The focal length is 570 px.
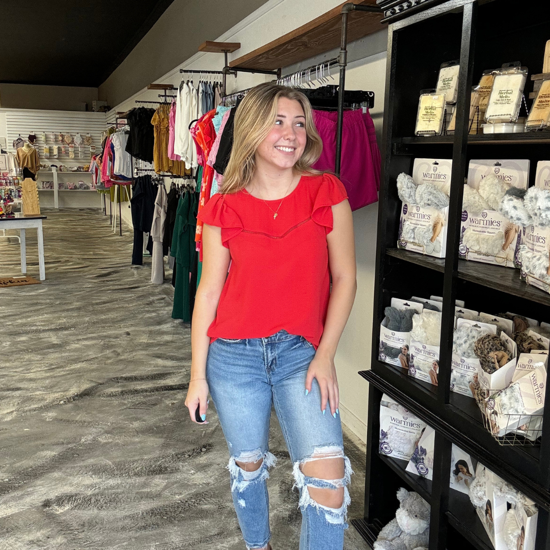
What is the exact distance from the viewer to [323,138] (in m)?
2.53

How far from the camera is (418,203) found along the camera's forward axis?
190 centimetres

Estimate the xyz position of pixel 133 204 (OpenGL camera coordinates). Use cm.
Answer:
(-166, 83, -671)

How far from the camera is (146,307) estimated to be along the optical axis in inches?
226

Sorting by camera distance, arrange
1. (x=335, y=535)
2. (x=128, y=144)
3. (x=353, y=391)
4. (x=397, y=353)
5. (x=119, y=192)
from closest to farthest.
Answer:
(x=335, y=535)
(x=397, y=353)
(x=353, y=391)
(x=128, y=144)
(x=119, y=192)

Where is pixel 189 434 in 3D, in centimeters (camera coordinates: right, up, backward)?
(-46, -87, -312)

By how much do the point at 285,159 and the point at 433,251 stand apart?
59cm

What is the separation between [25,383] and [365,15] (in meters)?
3.08

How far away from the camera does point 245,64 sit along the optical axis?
367 centimetres

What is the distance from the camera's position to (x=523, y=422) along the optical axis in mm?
1557

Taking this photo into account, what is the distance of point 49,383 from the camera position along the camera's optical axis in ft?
12.5

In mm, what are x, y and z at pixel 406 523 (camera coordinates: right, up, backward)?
(467, -885, -2039)

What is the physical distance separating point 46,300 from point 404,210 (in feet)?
16.3

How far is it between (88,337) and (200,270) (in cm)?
143

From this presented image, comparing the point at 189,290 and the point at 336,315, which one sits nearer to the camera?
the point at 336,315

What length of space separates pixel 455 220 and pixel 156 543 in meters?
1.64

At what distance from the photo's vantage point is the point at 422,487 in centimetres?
194

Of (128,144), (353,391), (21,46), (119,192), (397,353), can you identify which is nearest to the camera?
(397,353)

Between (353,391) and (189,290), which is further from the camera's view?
(189,290)

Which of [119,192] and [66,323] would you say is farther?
[119,192]

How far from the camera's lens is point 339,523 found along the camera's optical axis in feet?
5.26

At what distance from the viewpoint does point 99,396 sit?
363cm

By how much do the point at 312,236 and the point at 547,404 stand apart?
2.48 ft
